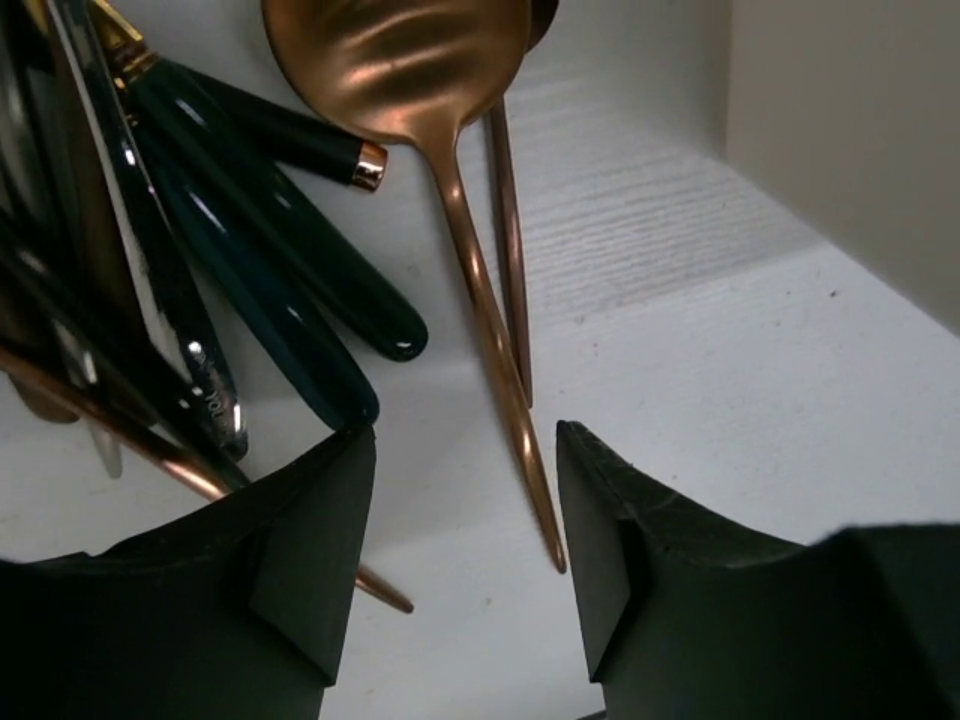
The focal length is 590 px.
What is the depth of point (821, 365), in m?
0.203
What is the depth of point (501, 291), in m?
0.158
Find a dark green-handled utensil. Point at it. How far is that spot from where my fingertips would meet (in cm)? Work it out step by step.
Where the fingertips would meet: at (461, 432), depth ≈ 14.9 cm
Dark green-handled utensil: at (267, 299), depth ≈ 13.0 cm
Forward = object depth − fingertip depth = 13.0 − 14.9 = -1.9 cm
Right of the fingertips ≈ -4.2 cm
Down from the fingertips ≈ -3.2 cm
Distance = √(forward² + right² + down²) = √((-1.9)² + (-4.2)² + (-3.2)²) = 5.6 cm
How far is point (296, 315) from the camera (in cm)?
13.3
